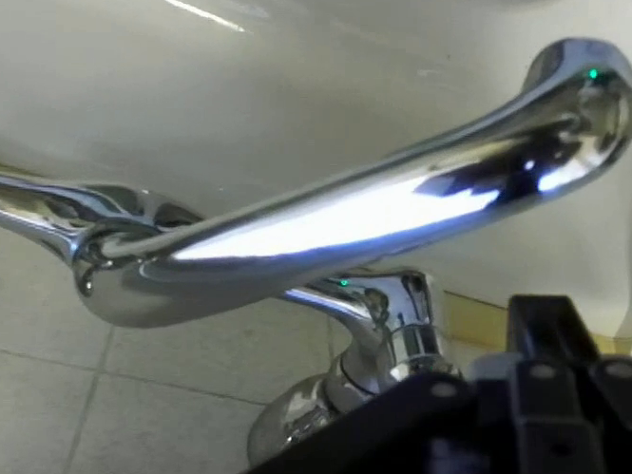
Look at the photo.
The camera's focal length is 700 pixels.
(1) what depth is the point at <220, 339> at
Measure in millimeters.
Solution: 348 mm, roughly.
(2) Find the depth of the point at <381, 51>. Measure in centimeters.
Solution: It's roughly 50.6 cm from the lens.
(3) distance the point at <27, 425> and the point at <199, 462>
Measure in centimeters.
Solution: Looks like 6.5 cm.
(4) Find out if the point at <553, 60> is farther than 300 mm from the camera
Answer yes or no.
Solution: No.
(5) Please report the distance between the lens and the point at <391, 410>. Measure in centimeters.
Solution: Somewhere near 11.1 cm.
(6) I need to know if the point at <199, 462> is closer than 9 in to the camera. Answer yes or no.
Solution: No.
